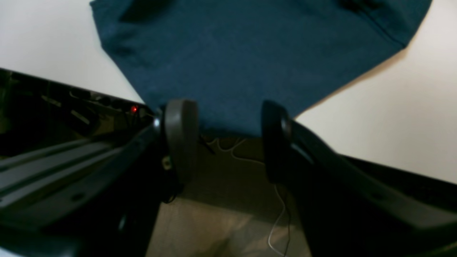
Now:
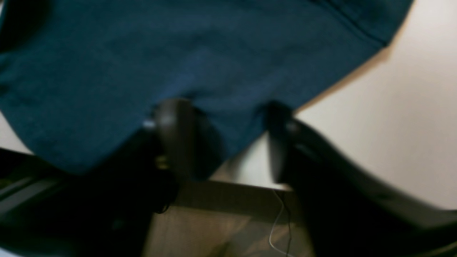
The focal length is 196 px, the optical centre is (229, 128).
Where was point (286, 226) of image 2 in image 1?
[286, 228]
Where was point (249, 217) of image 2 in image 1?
[250, 216]
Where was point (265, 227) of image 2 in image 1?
[265, 227]
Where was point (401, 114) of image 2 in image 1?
[411, 98]
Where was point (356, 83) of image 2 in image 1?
[381, 72]
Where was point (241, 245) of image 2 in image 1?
[240, 243]
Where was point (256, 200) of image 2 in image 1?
[259, 200]
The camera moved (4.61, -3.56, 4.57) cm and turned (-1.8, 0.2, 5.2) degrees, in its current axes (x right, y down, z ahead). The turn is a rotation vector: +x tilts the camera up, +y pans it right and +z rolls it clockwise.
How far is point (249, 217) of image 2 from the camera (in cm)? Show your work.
In image 1: (250, 216)
Lens distortion: small
Without the rotation = (250, 216) rotated by (1.8, -0.2, -5.2) degrees = (257, 206)
Parallax in y = 206 - 217 = -11 px
Pixels from centre = 206 - 128 = 78 px
Depth = (focal length * move down - pixels from centre * move ahead) / parallax = (196 * (-3.56) - 78 * 4.57) / (-11) = (-697.76 - 356.46) / (-11) = -1054.22 / (-11) = 95.8 cm
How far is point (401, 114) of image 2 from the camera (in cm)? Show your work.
In image 1: (411, 98)
Lens distortion: small
Without the rotation = (411, 98) rotated by (1.8, -0.2, -5.2) degrees = (407, 75)
Parallax in y = 75 - 114 = -39 px
Pixels from centre = 75 - 128 = -53 px
Depth = (focal length * move down - pixels from centre * move ahead) / parallax = (196 * (-3.56) - (-53) * 4.57) / (-39) = (-697.76 - (-242.21)) / (-39) = -455.55 / (-39) = 11.7 cm
